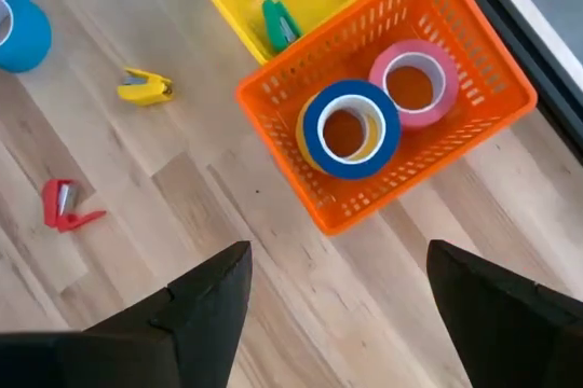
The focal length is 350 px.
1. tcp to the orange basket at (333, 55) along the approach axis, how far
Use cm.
Looks like 16.9 centimetres.
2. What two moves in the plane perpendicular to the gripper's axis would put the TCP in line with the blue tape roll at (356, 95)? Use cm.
Aligning the claw with the blue tape roll at (356, 95) in the gripper's own frame takes 1.7 centimetres right and 3.7 centimetres up.
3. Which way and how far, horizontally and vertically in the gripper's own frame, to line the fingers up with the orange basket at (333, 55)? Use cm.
To center the orange basket at (333, 55) on the tool axis, the gripper moves 0.3 centimetres right and 6.1 centimetres up.
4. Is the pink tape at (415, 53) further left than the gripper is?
No
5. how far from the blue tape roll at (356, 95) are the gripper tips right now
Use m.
The blue tape roll at (356, 95) is 0.136 metres away.
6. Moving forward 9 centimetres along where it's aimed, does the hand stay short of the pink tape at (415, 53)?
Yes
